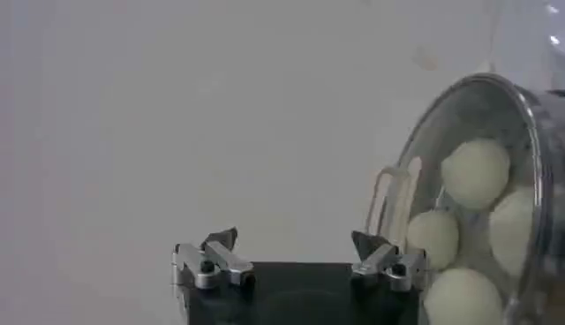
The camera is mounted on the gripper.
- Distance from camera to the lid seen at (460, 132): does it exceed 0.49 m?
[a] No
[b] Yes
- a
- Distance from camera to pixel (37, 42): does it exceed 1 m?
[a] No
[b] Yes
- a
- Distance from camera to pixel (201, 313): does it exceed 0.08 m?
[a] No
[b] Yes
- b
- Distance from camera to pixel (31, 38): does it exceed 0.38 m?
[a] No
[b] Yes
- b
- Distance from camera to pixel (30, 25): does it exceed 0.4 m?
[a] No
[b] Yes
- b
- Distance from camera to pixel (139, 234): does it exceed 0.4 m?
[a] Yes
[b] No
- a
